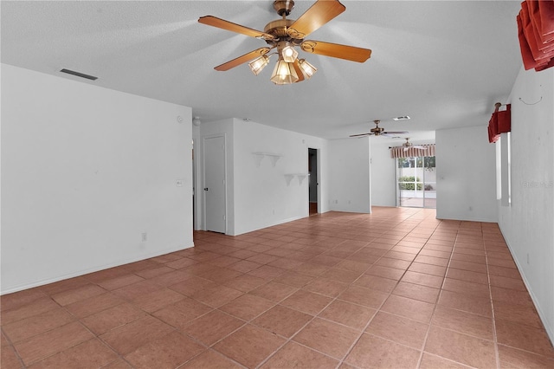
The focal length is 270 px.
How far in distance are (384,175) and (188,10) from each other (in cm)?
984

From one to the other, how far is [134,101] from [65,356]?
3.24m

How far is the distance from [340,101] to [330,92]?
57 centimetres

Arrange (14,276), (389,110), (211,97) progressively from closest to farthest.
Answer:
(14,276)
(211,97)
(389,110)

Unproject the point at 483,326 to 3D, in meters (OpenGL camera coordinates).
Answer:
(1.64, -1.12, -2.16)

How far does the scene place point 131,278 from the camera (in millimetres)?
3299

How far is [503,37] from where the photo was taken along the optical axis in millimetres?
2422

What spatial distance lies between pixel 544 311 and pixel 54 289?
4.66 m

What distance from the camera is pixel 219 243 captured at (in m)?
4.95

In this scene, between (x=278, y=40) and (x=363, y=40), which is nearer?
(x=278, y=40)

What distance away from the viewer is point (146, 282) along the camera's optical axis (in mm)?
3158

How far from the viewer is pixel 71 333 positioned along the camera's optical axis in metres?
2.16

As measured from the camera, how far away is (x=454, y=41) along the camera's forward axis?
2.48 meters

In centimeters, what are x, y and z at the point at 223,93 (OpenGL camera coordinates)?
(-77, 132, -392)

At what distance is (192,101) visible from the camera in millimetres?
4375

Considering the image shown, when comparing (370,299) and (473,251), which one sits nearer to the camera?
(370,299)

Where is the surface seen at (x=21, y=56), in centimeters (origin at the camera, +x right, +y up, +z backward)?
(-253, 126, -269)

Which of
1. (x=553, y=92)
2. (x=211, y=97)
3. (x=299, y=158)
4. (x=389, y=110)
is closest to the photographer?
(x=553, y=92)

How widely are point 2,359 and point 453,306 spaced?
11.6ft

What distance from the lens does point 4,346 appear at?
199 centimetres

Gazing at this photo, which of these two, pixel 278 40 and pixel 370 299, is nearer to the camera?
pixel 278 40

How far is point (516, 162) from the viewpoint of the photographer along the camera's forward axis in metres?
3.50

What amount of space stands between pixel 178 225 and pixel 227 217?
4.21ft
